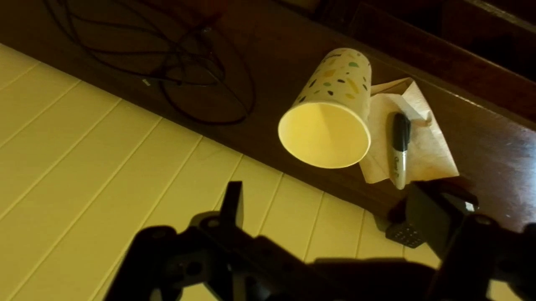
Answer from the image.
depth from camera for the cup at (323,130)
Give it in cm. 32.3
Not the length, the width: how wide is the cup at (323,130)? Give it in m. 0.076
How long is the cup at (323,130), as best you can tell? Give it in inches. 4.8
